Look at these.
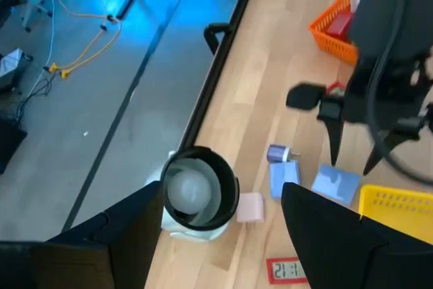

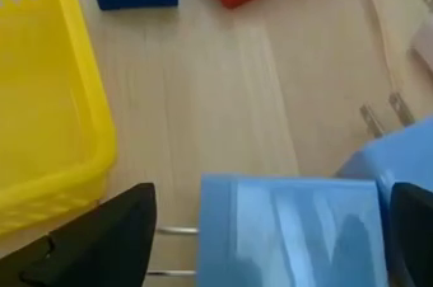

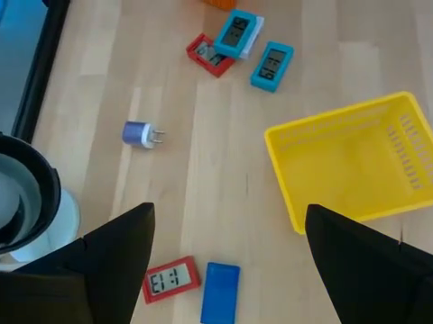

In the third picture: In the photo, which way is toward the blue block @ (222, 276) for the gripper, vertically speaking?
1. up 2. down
2
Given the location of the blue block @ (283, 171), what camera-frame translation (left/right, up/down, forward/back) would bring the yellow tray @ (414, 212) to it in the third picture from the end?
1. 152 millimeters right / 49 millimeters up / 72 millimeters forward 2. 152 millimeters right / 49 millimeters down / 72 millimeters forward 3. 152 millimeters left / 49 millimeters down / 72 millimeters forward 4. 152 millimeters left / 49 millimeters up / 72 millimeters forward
4
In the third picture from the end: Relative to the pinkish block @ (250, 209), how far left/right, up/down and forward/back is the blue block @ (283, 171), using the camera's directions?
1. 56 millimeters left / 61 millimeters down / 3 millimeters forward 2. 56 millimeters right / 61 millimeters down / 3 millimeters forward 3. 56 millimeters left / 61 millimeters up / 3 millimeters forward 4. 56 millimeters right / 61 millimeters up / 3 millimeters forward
4
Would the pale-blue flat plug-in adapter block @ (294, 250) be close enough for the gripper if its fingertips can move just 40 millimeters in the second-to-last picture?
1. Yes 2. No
1
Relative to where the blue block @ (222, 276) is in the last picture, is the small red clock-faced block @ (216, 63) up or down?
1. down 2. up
2
